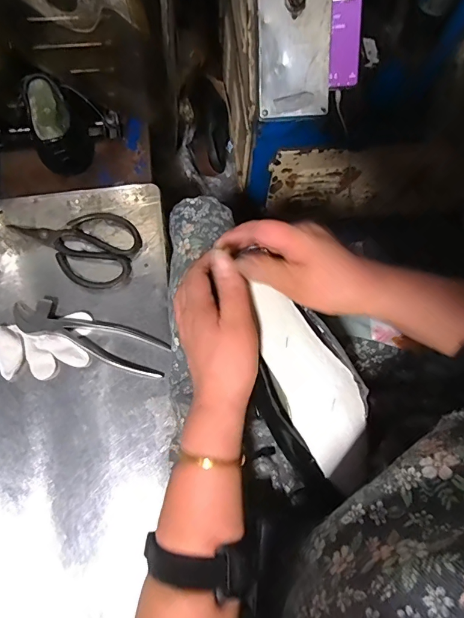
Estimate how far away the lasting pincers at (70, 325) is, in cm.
48.0
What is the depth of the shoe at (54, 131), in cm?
60.1
